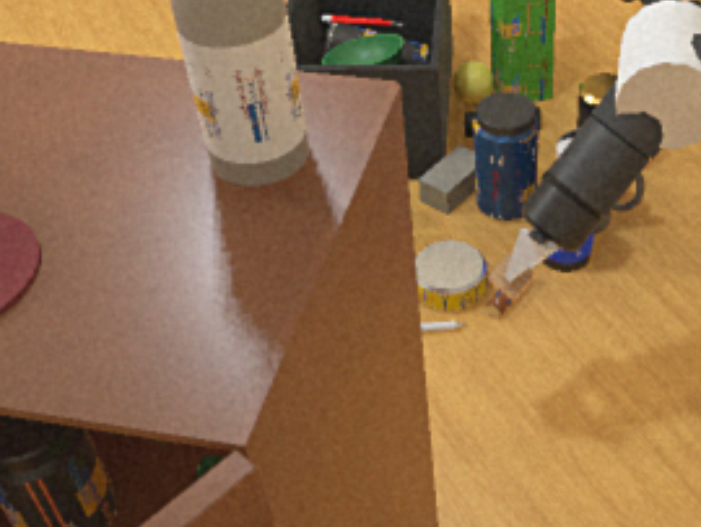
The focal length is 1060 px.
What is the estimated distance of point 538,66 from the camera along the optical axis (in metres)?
1.396

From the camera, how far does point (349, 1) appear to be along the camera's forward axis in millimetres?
1504

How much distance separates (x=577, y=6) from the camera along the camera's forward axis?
1.603 m

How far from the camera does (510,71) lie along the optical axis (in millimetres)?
1394

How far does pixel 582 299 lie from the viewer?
1169 mm

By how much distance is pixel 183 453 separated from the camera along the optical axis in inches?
29.99
